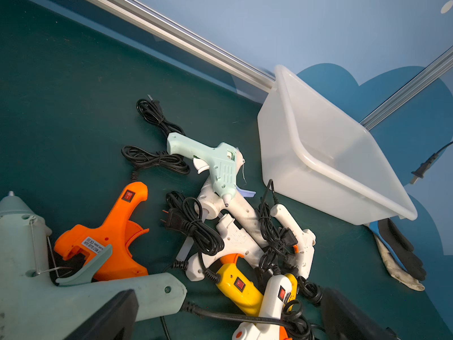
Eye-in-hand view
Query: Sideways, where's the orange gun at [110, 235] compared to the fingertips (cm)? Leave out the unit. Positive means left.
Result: +12.5
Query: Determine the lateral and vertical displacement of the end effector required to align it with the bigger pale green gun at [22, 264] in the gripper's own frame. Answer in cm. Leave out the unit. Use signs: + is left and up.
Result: [+16.1, -3.1]
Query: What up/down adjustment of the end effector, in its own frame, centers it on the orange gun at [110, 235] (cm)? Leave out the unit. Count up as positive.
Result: -4.9
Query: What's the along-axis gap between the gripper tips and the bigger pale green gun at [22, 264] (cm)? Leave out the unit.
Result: 3.9
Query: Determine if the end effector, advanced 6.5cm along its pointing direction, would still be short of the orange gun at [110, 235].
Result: Yes
